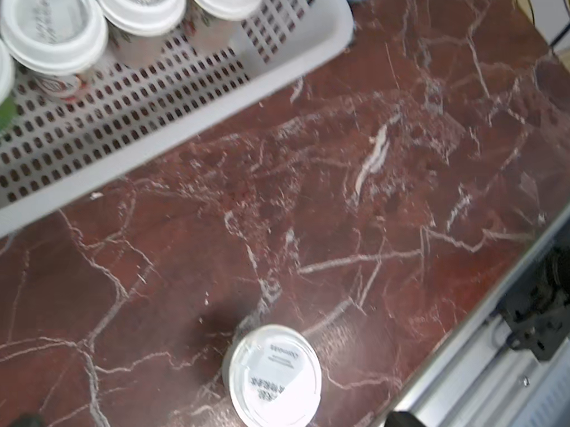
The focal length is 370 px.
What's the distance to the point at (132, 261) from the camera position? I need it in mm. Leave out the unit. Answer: 304
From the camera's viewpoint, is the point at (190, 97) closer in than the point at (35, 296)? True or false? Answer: false
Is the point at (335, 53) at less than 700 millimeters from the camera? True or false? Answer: true
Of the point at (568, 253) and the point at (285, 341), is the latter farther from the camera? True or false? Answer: false
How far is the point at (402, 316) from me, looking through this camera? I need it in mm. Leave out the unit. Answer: 404
